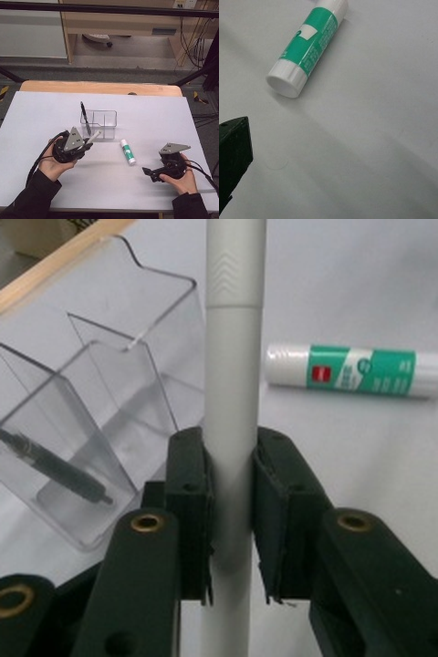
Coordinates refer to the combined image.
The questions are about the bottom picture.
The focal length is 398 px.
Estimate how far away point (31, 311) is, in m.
0.194
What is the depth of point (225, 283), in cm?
8.0
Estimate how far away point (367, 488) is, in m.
0.203
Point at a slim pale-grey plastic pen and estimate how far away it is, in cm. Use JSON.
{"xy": [234, 356], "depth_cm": 8.2}
